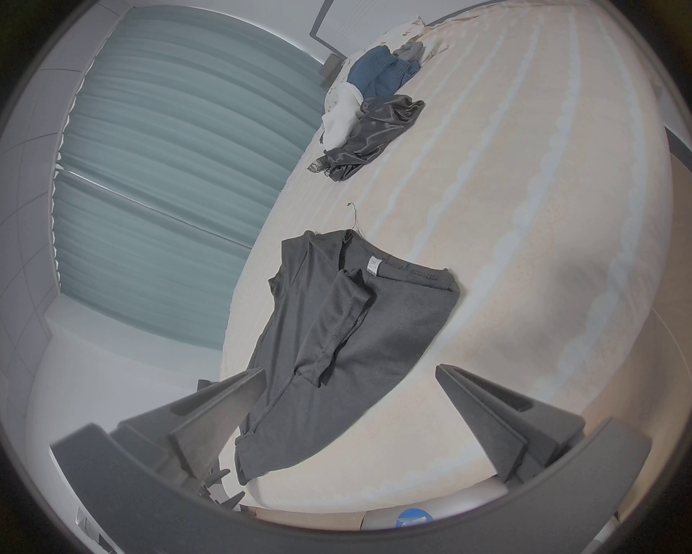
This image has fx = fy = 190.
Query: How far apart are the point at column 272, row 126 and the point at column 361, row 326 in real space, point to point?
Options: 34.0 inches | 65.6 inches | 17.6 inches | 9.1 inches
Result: 65.6 inches
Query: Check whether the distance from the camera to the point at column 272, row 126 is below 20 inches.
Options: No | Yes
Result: No
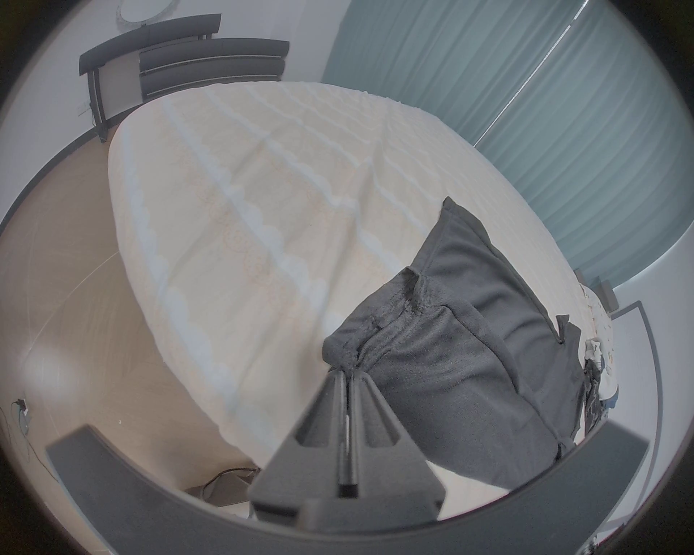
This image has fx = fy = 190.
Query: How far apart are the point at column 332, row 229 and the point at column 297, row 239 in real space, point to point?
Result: 1.2 inches
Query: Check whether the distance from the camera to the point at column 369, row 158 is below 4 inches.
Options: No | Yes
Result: No
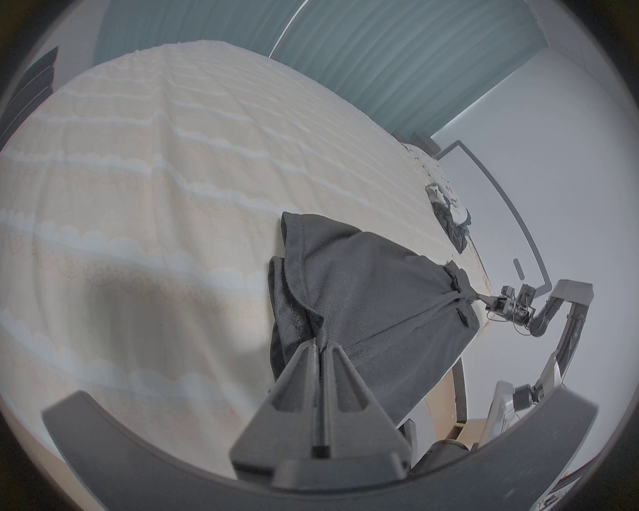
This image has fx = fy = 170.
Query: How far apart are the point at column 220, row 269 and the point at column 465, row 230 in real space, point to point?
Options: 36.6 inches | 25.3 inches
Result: 36.6 inches
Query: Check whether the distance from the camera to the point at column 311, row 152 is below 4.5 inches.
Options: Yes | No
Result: No
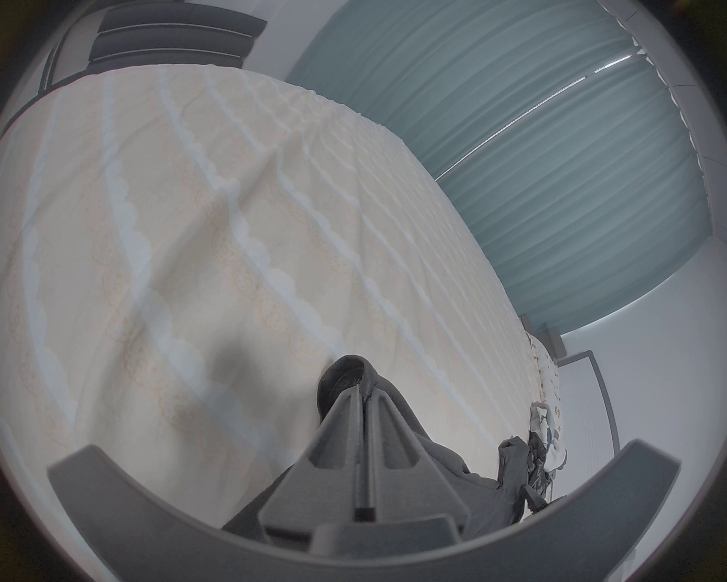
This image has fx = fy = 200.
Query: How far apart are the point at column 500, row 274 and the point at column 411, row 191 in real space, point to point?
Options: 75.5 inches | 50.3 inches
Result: 50.3 inches
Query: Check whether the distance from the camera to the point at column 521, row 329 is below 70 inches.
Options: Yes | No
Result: Yes
